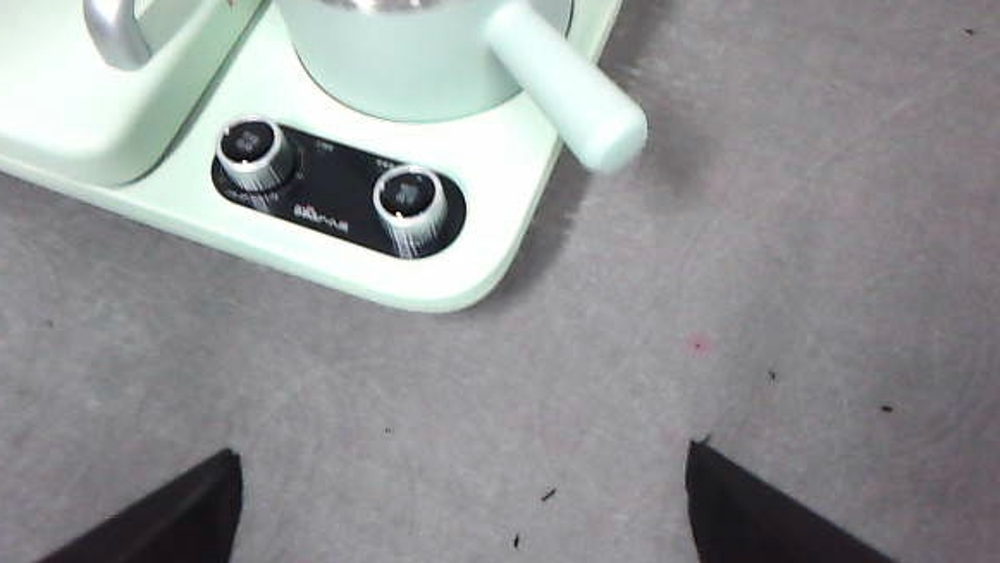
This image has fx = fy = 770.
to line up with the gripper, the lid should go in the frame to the right.
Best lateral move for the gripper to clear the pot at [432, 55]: right.
